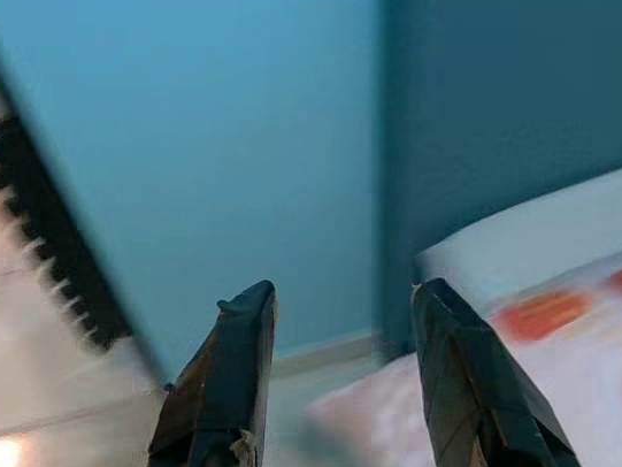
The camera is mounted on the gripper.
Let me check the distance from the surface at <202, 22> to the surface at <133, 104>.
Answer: 127mm
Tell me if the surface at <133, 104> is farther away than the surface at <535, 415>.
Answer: yes
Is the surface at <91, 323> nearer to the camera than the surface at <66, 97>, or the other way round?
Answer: the surface at <66, 97>
